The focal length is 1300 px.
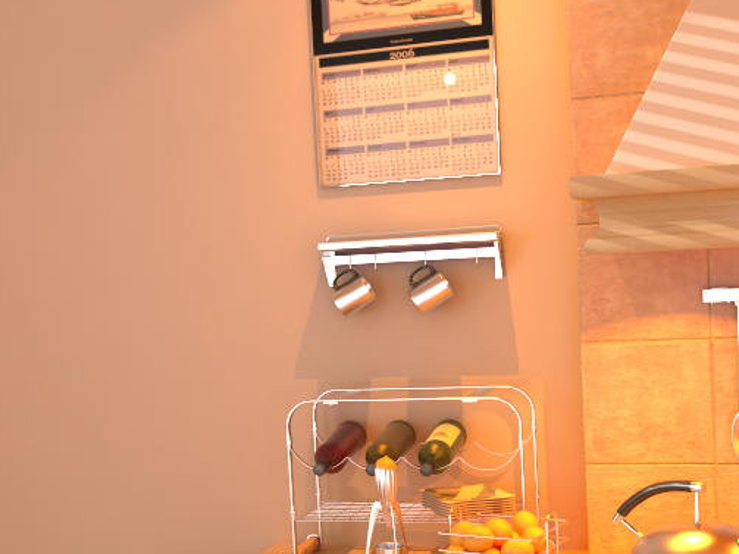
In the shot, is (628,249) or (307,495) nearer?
(628,249)

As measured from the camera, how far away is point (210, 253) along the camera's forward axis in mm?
3134

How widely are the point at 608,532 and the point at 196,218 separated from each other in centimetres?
120

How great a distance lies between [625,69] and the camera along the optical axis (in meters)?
2.73

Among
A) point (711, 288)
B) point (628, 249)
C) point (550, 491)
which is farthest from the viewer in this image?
point (550, 491)

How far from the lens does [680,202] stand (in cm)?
222

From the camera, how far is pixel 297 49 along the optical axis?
10.0 ft

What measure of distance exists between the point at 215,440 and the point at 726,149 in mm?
1459

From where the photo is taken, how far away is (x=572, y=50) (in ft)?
9.05

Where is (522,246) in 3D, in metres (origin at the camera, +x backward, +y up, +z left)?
(-2.95, 0.07, -0.33)

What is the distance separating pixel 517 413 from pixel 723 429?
1.35 feet

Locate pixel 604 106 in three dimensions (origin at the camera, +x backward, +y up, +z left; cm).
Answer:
(-275, 34, -47)

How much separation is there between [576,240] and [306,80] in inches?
29.4

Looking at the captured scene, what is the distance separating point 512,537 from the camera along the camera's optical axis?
2.56 metres

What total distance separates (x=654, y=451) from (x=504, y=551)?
0.44 meters

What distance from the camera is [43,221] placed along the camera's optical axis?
3244 millimetres

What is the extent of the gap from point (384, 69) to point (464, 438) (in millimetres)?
853

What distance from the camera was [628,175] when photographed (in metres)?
2.20

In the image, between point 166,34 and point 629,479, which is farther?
point 166,34

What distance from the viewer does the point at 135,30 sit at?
3.16 metres

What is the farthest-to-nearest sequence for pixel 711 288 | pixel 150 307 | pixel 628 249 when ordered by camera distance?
1. pixel 150 307
2. pixel 711 288
3. pixel 628 249

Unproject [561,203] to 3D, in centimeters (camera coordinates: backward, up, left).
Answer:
(-293, 16, -42)

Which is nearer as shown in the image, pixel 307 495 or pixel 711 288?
pixel 711 288
